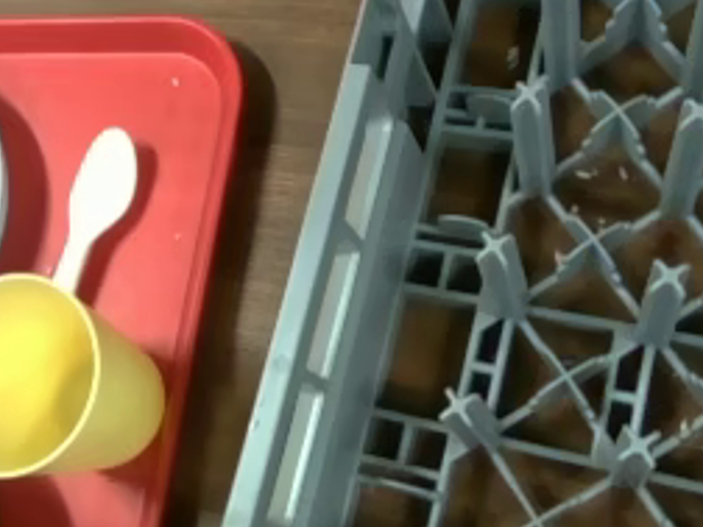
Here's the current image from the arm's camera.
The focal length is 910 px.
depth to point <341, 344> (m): 0.320
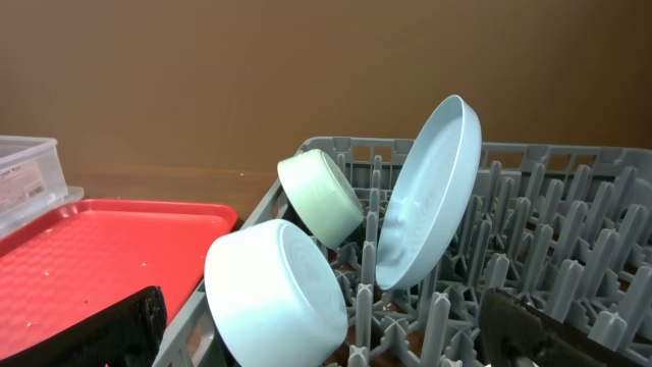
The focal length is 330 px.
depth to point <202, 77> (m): 0.607
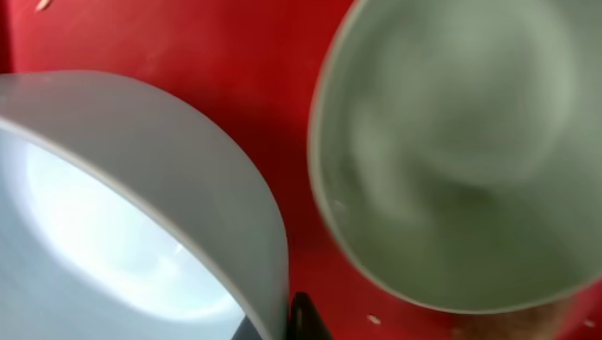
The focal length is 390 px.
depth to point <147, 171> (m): 0.068
